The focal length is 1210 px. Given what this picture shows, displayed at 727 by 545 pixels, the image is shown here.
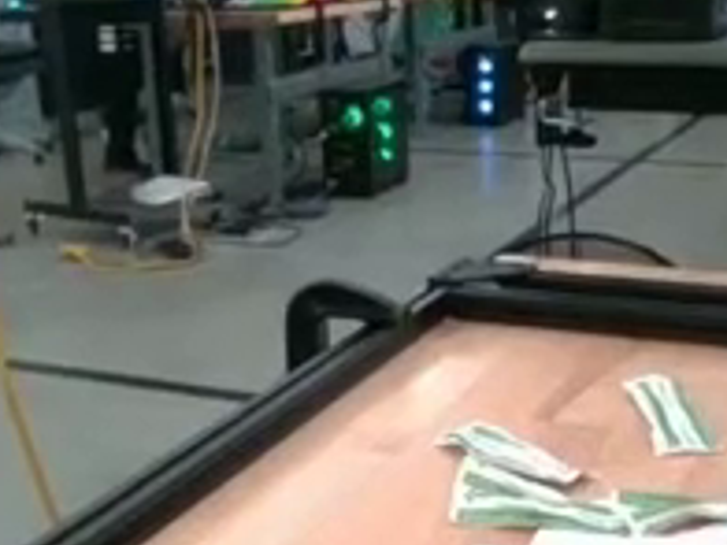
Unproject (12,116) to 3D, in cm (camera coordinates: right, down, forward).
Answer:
(-144.4, -63.3, 514.7)

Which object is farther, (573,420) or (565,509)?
(573,420)

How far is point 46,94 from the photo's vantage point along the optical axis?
15.240 ft

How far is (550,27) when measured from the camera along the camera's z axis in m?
1.22

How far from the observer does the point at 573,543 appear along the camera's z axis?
488 millimetres

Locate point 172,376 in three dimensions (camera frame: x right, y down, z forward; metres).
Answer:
(-0.490, 0.273, 3.132)

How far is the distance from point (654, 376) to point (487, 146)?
4.85 meters

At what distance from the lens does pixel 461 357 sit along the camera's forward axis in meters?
0.73

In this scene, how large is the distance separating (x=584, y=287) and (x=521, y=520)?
0.33 m

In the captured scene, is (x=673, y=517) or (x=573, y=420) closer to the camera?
(x=673, y=517)

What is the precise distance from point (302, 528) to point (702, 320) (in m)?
0.34

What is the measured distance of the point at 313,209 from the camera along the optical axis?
16.061ft

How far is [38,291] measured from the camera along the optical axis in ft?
12.87

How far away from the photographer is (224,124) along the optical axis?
4727 millimetres

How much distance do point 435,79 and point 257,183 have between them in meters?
1.26

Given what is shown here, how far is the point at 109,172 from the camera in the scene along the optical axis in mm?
4956

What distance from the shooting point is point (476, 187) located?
5110 millimetres

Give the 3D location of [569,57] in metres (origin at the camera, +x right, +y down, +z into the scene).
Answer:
(0.203, -0.208, 1.192)

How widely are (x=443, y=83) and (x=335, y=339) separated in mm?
4890

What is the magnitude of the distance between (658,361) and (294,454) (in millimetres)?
240
